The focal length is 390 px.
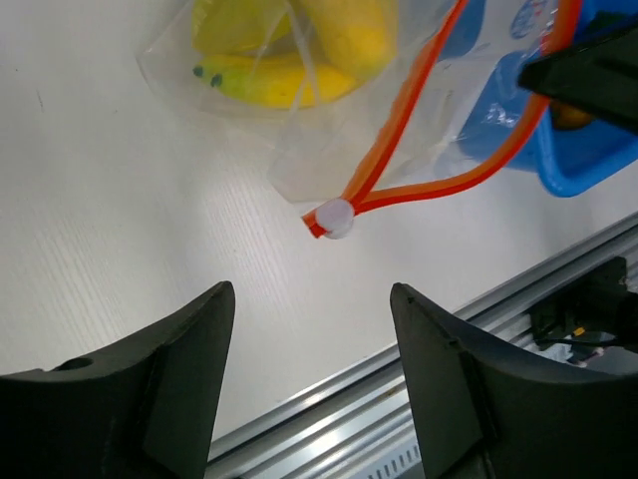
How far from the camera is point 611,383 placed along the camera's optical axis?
0.135ft

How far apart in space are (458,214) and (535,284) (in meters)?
0.167

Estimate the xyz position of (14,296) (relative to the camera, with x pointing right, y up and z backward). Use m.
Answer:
(-0.225, -0.039, -0.282)

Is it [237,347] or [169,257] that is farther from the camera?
[237,347]

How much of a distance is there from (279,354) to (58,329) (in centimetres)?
18.6

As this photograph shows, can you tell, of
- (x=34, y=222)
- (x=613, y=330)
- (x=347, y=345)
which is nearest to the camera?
(x=34, y=222)

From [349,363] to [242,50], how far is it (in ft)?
1.032

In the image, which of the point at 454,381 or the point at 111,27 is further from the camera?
the point at 111,27

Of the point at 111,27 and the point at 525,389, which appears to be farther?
the point at 111,27

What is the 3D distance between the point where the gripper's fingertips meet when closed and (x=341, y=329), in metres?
0.263

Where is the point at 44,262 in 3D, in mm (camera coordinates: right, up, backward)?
(-205, -15, -286)

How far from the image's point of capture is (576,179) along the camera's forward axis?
0.327 metres

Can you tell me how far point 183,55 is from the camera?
0.302m

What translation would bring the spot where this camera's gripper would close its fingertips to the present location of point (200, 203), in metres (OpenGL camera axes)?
(-0.098, 0.053, -0.175)

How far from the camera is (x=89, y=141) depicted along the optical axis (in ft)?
0.936

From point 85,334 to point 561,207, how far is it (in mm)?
559

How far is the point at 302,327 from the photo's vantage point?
0.383 m

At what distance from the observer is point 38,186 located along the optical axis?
0.910ft

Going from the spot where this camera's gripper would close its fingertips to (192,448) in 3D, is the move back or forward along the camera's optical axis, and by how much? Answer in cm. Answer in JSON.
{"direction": "back", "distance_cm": 4.8}

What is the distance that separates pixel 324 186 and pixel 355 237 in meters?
0.061

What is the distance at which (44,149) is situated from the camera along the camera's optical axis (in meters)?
0.275

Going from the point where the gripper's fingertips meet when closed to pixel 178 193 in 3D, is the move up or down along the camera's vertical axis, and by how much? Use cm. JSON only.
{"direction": "up", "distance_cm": 6.0}

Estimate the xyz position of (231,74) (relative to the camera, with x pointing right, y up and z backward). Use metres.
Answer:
(-0.069, 0.131, -0.300)

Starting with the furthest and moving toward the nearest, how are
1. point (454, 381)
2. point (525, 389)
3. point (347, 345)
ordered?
point (347, 345) → point (454, 381) → point (525, 389)

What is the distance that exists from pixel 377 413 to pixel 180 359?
0.392 m

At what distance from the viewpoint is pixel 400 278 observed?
0.421 meters

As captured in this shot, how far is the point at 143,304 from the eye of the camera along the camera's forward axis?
1.046 feet
